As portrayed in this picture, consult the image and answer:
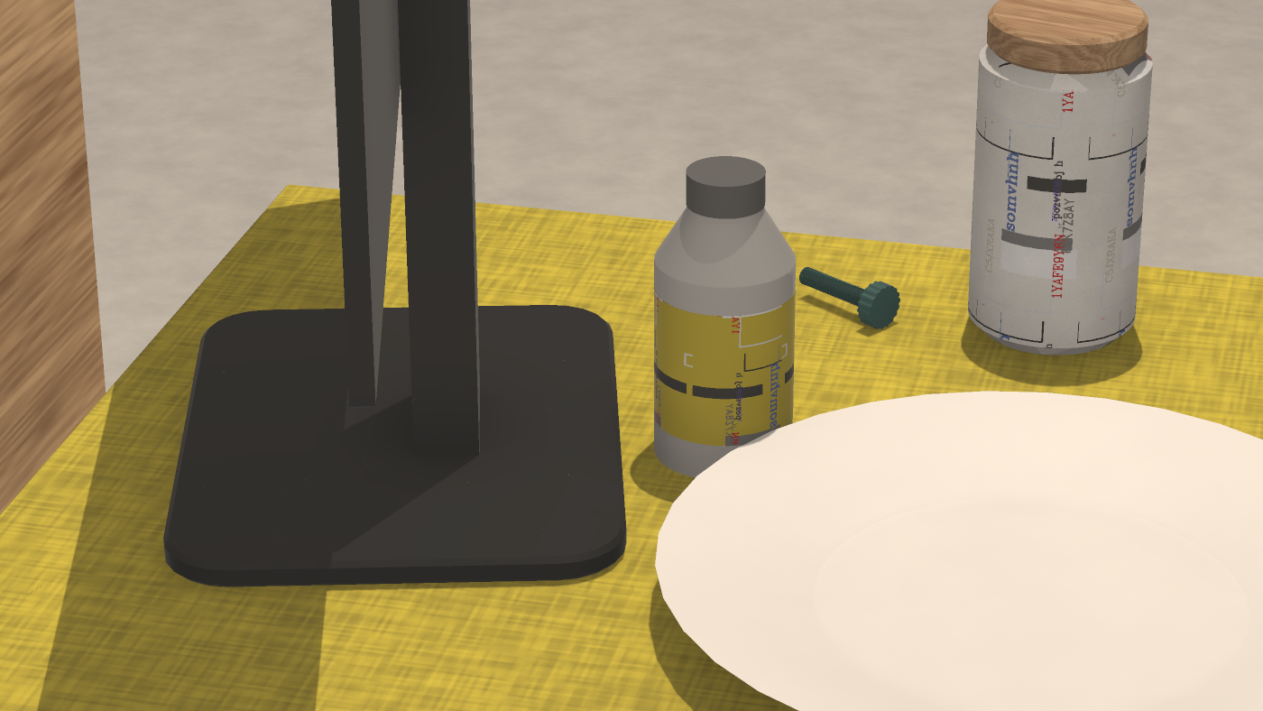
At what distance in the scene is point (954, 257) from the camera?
147.1cm

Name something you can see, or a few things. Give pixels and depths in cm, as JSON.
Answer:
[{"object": "bottle", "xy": [722, 319], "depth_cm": 125.4}, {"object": "monitor", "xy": [436, 448], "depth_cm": 128.0}]

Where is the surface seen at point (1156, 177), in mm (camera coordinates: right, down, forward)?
(573, -195, 3653)

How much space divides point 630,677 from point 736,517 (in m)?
0.097

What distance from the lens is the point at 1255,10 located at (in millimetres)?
4131

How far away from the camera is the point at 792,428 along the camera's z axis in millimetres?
1277

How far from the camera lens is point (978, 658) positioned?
3.794ft

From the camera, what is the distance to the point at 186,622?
46.78 inches

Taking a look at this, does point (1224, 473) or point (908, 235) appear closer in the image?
point (1224, 473)

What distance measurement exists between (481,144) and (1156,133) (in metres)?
0.759

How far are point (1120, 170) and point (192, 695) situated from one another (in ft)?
1.460

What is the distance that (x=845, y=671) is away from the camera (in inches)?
44.98

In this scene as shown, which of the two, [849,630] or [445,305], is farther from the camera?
[445,305]

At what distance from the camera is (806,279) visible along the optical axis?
1.426 meters

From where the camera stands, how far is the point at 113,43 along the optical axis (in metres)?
4.038

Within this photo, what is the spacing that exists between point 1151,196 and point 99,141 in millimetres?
1170

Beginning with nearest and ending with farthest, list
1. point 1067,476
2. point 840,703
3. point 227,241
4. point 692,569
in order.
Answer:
point 840,703 < point 692,569 < point 1067,476 < point 227,241

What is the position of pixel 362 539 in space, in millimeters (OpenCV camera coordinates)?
(-98, 67, 1222)
